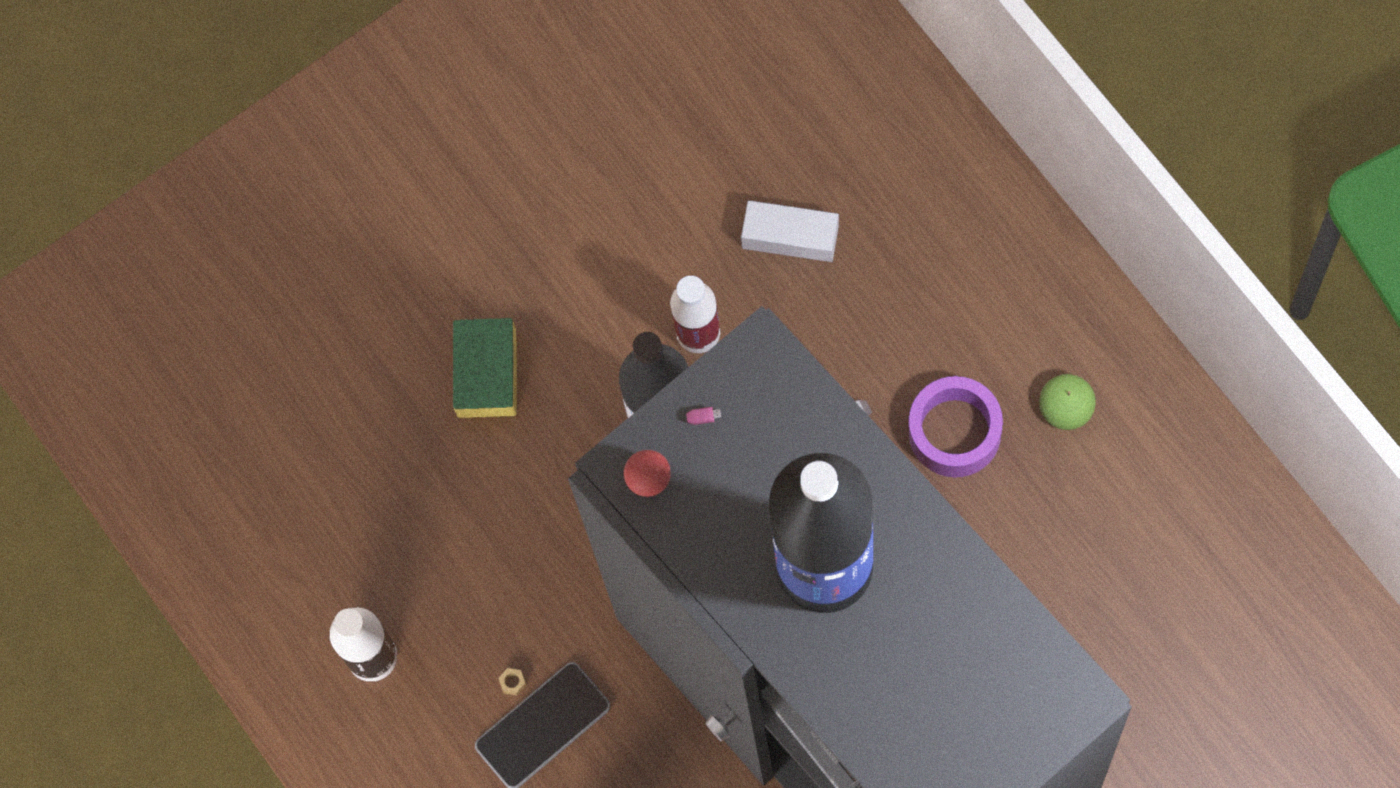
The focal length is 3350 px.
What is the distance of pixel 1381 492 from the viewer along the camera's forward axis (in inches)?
135.33

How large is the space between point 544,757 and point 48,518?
4.142 ft

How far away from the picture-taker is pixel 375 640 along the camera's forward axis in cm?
355.9

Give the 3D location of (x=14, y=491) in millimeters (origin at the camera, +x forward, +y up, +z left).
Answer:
(4652, -135, 951)

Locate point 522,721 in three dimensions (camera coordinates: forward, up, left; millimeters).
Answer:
(3646, -356, 193)

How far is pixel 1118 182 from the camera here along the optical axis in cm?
356.0

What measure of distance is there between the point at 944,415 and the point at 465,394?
0.533 metres

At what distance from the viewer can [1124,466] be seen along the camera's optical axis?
12.140ft

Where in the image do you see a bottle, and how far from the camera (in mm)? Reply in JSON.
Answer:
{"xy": [822, 532], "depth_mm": 2814}

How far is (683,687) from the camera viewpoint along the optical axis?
359.4cm

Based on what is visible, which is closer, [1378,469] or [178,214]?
[1378,469]

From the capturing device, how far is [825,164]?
3.818m

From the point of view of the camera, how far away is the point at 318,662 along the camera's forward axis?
12.091 feet

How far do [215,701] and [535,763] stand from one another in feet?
3.405

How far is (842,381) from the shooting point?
12.286 ft

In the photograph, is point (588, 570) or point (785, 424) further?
point (588, 570)

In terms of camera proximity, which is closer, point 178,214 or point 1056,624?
point 1056,624

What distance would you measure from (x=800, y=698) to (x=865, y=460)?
0.757ft
